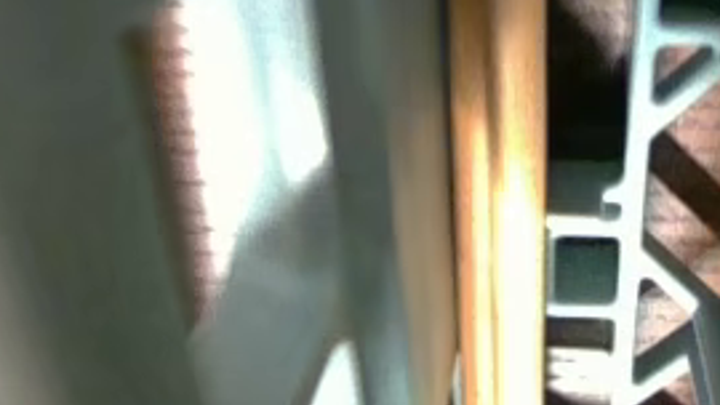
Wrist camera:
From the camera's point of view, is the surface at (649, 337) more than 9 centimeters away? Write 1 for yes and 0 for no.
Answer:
1
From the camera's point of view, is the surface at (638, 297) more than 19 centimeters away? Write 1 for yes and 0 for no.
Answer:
0
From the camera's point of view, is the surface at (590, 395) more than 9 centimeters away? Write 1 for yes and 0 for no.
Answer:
1
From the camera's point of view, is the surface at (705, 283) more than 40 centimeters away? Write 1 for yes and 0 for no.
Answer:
0
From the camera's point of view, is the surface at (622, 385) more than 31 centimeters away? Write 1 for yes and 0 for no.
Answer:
0
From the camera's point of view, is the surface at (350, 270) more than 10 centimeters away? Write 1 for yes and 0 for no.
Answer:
0
